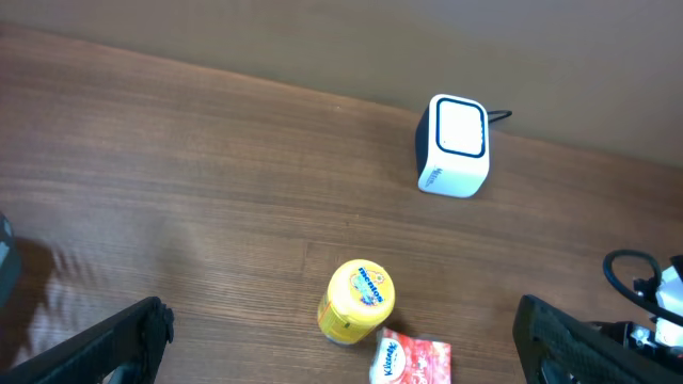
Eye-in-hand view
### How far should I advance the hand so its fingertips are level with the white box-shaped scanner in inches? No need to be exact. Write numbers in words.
fifteen inches

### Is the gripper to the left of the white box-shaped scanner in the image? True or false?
true

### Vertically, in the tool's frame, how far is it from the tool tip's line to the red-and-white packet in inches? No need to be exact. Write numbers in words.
eight inches down

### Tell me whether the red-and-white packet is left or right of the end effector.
right

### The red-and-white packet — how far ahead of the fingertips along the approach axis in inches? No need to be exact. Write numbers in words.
six inches

